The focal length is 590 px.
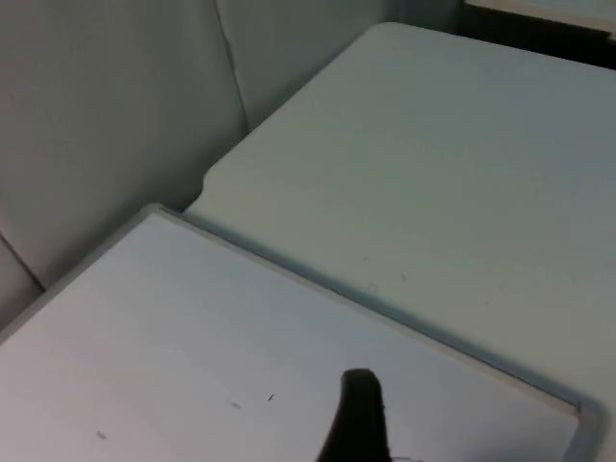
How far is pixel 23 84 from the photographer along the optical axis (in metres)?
0.619

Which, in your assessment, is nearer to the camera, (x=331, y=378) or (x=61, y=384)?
(x=331, y=378)

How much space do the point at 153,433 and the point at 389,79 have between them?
25.87 inches

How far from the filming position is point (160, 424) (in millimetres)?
588

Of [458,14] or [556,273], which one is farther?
[458,14]

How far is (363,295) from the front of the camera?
676mm

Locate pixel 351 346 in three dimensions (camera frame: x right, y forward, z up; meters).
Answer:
(0.042, 0.621, -0.110)

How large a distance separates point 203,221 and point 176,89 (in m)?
0.178

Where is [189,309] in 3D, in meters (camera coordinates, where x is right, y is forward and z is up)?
(-0.141, 0.681, -0.078)

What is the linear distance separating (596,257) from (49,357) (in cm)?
62.0

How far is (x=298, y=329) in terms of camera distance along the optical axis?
2.106 ft

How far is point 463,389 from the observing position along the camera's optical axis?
57.2 cm

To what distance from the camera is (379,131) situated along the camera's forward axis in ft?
2.882

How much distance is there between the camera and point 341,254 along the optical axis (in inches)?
28.45

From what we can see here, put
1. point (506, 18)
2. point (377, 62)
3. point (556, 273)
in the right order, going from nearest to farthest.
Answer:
point (556, 273) → point (377, 62) → point (506, 18)

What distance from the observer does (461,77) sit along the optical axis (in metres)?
0.943

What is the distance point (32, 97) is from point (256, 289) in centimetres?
31.7
